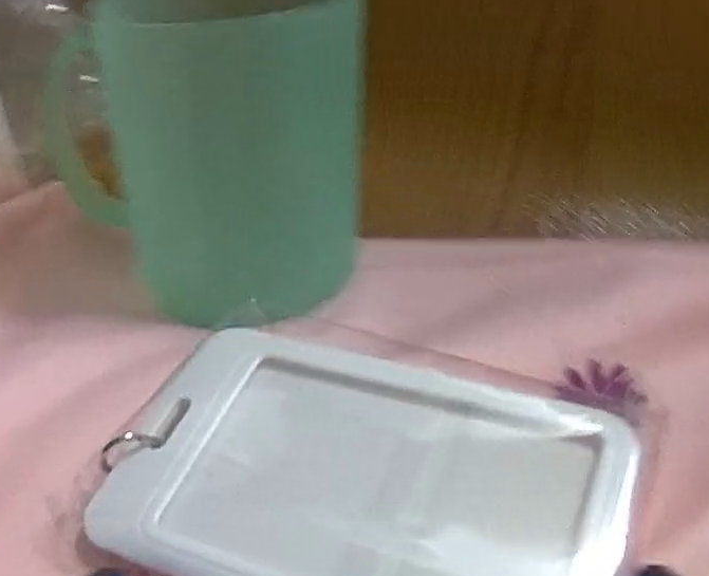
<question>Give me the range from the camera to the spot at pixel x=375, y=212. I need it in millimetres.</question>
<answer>301</answer>
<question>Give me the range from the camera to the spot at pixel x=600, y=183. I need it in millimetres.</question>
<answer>310</answer>
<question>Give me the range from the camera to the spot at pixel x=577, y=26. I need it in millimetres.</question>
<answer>277</answer>
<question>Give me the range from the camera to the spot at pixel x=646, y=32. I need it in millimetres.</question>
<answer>270</answer>
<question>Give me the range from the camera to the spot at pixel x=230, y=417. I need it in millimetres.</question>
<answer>176</answer>
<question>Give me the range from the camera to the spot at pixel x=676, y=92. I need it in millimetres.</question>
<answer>279</answer>
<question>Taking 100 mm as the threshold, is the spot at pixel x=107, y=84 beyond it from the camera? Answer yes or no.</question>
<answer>Yes</answer>
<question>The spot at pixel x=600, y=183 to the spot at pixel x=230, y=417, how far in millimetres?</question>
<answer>199</answer>
